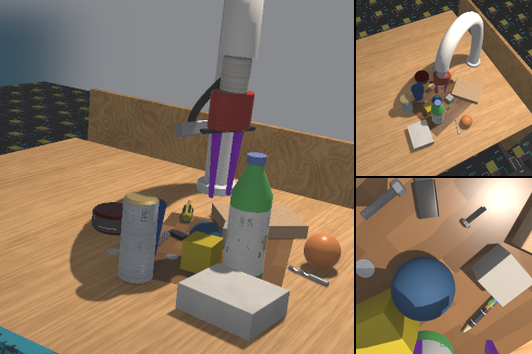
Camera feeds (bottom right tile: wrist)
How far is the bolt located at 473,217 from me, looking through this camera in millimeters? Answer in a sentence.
The scene depth at the bolt located at 473,217 is 176 mm.

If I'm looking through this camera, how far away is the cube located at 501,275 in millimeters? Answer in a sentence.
The cube located at 501,275 appears at a camera distance of 164 mm.

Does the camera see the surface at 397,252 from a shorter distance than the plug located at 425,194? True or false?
false

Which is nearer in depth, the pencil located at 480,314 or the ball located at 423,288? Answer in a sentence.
Checking the pencil located at 480,314 against the ball located at 423,288, the one with less depth is the ball.

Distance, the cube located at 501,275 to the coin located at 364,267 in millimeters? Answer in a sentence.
Measured in 3D, the distance from the cube located at 501,275 to the coin located at 364,267 is 131 mm.

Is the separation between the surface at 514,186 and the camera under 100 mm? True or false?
false

